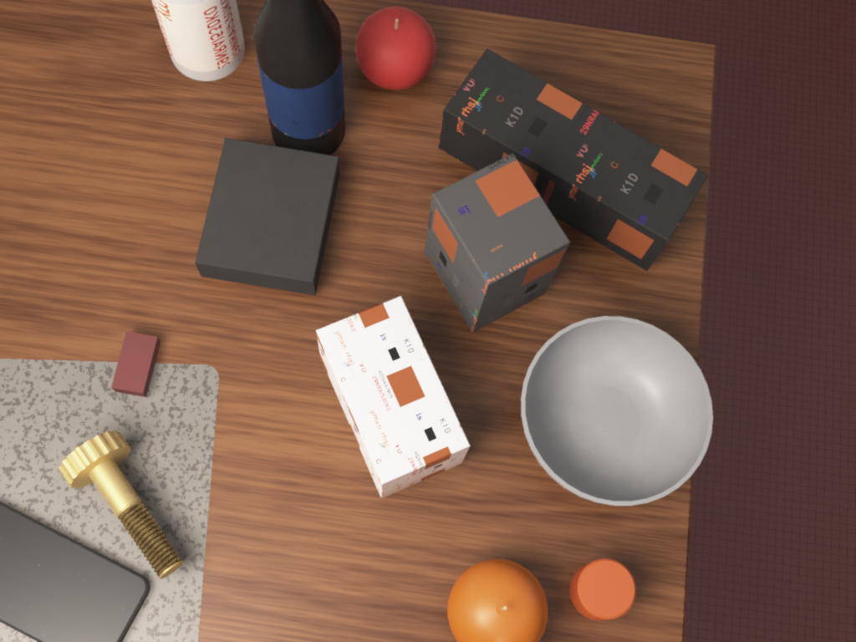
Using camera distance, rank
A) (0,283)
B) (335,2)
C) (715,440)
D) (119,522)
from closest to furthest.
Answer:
(119,522) → (0,283) → (335,2) → (715,440)

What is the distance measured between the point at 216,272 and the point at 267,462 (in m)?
0.149

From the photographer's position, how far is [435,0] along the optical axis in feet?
5.579

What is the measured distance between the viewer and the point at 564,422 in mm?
785

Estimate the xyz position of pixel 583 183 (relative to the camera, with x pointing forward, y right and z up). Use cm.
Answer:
(77.7, 11.6, 10.2)

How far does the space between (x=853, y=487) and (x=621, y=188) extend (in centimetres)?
91.9

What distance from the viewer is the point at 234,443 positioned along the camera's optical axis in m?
0.771

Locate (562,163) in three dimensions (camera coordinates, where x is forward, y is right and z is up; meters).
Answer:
(0.781, 0.100, 0.118)

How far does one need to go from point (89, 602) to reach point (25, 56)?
44.2 centimetres

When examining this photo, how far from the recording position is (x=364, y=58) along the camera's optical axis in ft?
2.708

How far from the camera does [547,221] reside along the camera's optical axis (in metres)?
0.715

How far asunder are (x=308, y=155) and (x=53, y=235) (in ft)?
0.680

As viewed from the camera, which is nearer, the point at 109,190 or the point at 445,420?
the point at 445,420

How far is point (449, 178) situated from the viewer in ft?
2.770

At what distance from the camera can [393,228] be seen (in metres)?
0.829

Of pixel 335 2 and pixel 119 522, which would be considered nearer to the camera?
pixel 119 522

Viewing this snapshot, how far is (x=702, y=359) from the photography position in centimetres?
154.2
